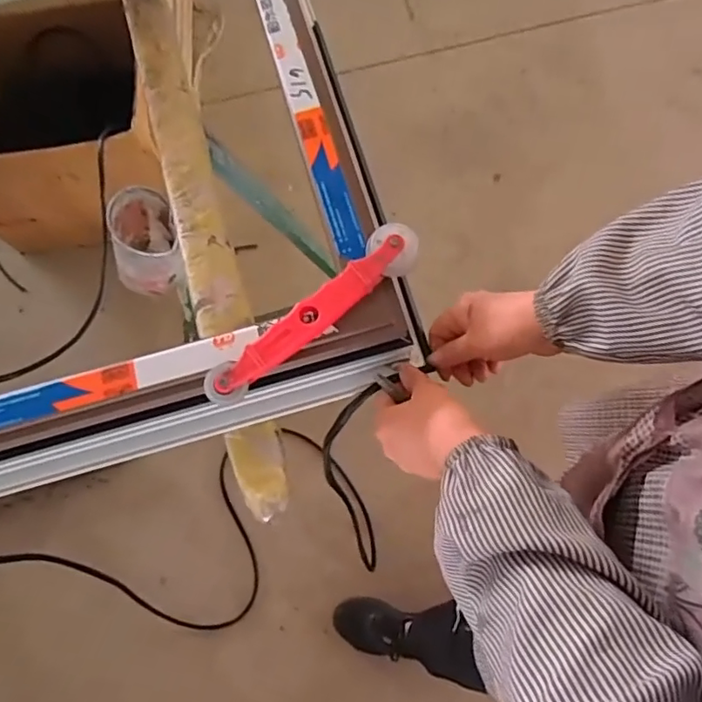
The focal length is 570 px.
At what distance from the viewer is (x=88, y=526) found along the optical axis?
1.251m

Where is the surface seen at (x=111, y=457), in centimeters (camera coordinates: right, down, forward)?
(-20.9, 9.3, 49.7)

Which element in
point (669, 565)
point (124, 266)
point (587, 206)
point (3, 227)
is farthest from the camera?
point (587, 206)

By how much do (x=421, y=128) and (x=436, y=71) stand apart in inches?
8.78

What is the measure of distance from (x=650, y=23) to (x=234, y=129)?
1335 millimetres

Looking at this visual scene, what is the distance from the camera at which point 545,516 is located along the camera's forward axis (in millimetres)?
343

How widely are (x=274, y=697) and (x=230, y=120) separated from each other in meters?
1.451

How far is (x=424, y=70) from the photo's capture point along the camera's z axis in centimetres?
165.9

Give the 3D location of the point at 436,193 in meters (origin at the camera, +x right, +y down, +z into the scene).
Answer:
(0.230, -0.421, 1.527)

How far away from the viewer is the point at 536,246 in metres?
1.527

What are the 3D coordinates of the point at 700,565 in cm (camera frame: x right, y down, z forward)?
(19.7, 12.1, 32.0)

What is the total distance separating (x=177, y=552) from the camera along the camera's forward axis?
1.351 m

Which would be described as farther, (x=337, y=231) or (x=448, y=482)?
(x=337, y=231)

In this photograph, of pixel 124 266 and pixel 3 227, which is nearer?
pixel 124 266

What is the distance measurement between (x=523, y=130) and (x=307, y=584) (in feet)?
4.314

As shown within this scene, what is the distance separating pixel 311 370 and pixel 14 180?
1.078 m

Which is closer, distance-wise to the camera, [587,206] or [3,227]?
[3,227]

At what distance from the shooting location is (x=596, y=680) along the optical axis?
274mm

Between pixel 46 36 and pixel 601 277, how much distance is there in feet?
4.555

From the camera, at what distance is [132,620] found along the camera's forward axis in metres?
1.252

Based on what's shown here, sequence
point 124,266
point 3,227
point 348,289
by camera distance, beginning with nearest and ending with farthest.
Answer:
point 348,289
point 124,266
point 3,227

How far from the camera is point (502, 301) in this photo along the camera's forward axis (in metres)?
0.454

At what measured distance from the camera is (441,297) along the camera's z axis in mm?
1591
